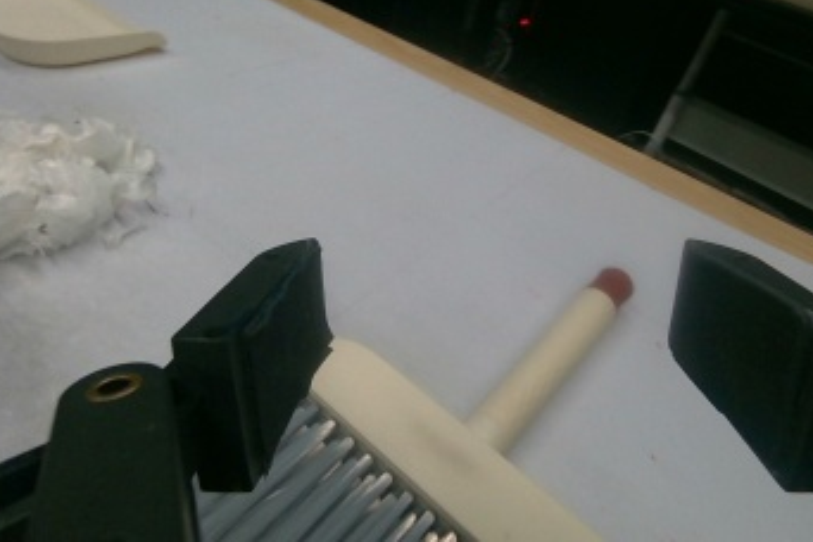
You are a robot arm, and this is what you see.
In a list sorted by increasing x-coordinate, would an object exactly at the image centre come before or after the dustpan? after
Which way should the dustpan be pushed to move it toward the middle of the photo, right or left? right
